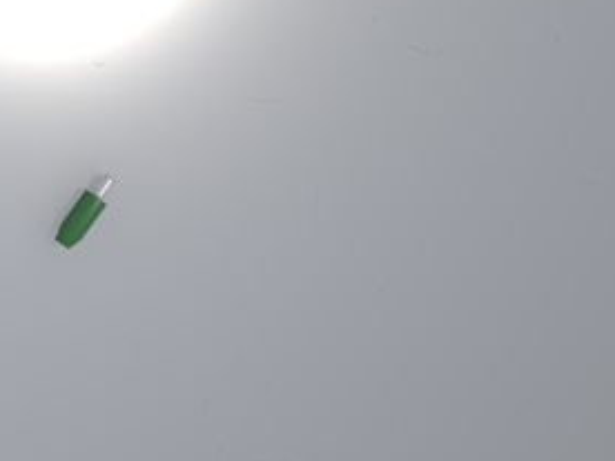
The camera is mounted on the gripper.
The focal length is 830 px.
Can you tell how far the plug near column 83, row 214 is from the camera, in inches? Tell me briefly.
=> Maybe 14.2 inches.
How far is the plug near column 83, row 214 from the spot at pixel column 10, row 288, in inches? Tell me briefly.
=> Best guess: 2.0 inches.
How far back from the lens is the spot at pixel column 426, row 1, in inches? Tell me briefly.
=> Roughly 17.7 inches.
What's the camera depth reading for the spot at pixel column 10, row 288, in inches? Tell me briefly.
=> Somewhere near 14.3 inches.
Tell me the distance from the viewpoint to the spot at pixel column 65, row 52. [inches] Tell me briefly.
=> 13.5 inches.
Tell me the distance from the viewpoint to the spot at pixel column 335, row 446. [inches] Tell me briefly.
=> 20.8 inches.
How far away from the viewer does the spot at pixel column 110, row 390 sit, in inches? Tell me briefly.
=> 16.4 inches.
